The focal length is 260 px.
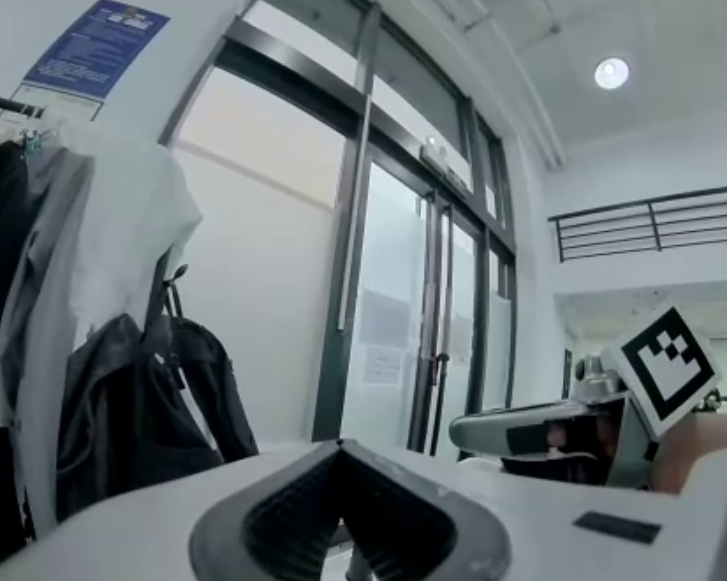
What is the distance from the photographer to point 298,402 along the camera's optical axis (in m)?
1.130

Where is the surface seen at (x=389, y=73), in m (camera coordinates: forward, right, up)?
(1.987, 0.267, 1.887)

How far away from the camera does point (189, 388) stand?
0.448 m

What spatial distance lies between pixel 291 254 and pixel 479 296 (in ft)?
6.159

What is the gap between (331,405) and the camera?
1.181 m

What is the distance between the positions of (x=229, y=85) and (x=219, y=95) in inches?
4.14

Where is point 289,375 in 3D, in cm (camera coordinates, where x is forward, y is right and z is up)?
(112.0, -32.9, -38.4)

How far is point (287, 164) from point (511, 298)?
2.972 meters

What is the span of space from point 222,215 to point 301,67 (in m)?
0.980

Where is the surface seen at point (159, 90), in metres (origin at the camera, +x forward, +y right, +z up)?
(0.632, -0.660, 0.699)

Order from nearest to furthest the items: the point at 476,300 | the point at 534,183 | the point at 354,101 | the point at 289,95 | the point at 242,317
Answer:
the point at 242,317 → the point at 289,95 → the point at 354,101 → the point at 476,300 → the point at 534,183

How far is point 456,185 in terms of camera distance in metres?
2.154

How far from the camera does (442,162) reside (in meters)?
1.994

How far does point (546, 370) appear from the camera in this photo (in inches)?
119.88

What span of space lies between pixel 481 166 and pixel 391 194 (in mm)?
1738

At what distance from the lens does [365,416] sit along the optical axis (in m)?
1.368

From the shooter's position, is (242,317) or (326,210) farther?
(326,210)

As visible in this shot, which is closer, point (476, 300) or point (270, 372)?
point (270, 372)

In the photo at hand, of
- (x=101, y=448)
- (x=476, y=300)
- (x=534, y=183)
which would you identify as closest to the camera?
(x=101, y=448)

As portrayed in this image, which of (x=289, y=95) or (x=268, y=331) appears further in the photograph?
(x=289, y=95)

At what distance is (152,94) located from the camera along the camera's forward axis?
1.973 feet

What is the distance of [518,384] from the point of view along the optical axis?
2.798 meters

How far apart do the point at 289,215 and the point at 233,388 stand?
2.980ft
